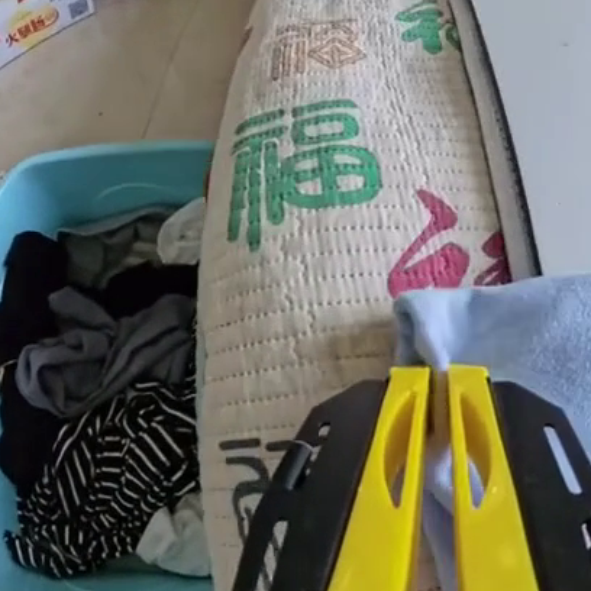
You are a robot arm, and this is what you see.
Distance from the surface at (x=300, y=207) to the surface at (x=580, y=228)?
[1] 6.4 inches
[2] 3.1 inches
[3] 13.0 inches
[1] 6.4 inches

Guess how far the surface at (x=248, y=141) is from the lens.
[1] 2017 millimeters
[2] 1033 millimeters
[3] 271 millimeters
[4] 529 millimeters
[3] 271 millimeters

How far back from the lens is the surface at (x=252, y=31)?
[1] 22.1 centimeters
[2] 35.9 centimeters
[2] 35.9 centimeters

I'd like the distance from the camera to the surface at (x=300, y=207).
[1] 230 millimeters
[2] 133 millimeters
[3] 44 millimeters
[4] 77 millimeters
[1] 230 millimeters

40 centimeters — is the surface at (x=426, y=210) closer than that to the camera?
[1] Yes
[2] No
[1] Yes

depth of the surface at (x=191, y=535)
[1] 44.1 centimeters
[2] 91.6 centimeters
[1] 44.1 centimeters

